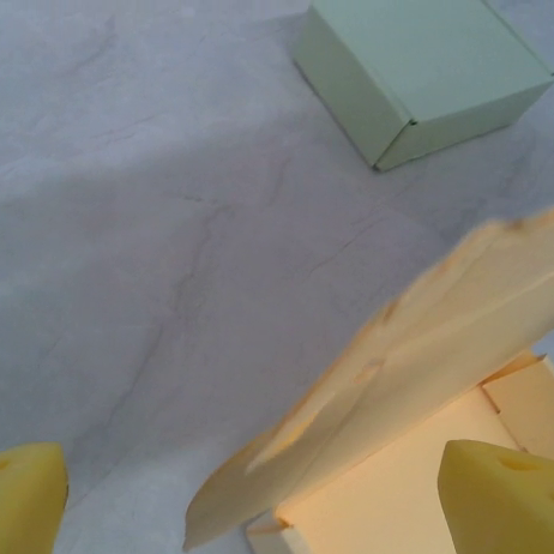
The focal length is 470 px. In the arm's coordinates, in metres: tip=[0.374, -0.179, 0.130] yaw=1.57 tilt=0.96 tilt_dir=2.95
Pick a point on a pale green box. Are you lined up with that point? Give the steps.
Pale green box: pixel (416, 77)
Spot straight below the gripper: (179, 503)
Offset right in the image ≈ 0.120 m
Offset up in the image ≈ 0.229 m
Image right, in the arm's axes = (cos(yaw), sin(yaw)) = (cos(1.57), sin(1.57)) = (0.001, 1.000)
Image up, in the arm's axes = (-sin(yaw), cos(yaw)) = (-1.000, 0.001)
Move = offset right · image right + offset up · image up = 0.120 · (0.001, 1.000) + 0.229 · (-1.000, 0.001) = (-0.229, 0.120) m
Target = tip + move = (0.374, -0.179) + (-0.229, 0.120) = (0.145, -0.059) m
Length of the move = √((-0.229)² + 0.120²) = 0.259 m
Lined up (within 0.02 m)? 0.259 ≥ 0.02, so no
